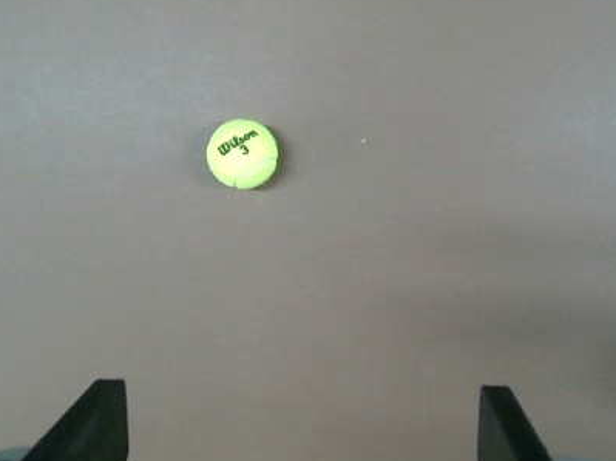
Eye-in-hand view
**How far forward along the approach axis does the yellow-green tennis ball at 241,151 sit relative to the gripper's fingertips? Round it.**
41 cm

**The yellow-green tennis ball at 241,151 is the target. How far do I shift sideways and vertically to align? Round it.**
left 8 cm, up 7 cm

